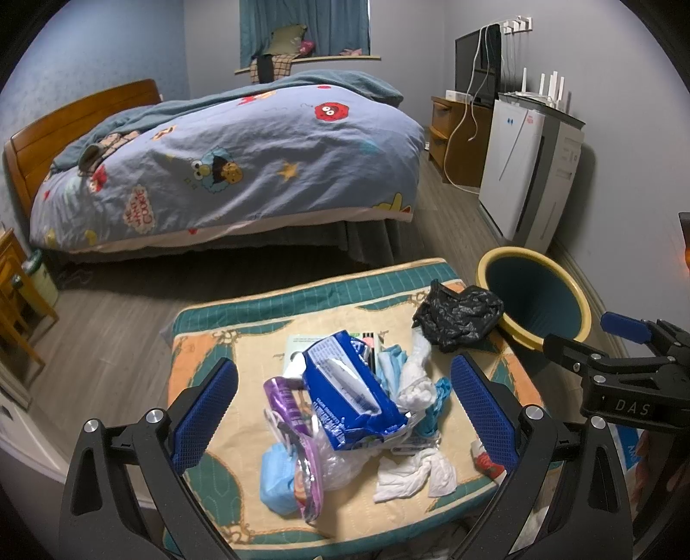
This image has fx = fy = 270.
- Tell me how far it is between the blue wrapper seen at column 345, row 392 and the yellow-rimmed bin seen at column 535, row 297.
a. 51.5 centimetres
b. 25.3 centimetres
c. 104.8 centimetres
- a.
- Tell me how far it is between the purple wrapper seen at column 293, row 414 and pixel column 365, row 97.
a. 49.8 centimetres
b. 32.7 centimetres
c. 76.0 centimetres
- c.
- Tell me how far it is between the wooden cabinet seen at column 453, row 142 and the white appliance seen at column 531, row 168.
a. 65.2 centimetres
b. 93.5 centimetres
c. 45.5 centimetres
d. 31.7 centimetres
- a.
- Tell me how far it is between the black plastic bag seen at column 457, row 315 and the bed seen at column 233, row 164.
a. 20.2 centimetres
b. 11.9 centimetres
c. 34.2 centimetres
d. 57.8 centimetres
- d.
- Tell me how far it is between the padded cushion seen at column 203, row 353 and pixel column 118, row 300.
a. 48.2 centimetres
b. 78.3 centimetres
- b.
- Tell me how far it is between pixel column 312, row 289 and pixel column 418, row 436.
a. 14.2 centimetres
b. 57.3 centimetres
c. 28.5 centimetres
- c.
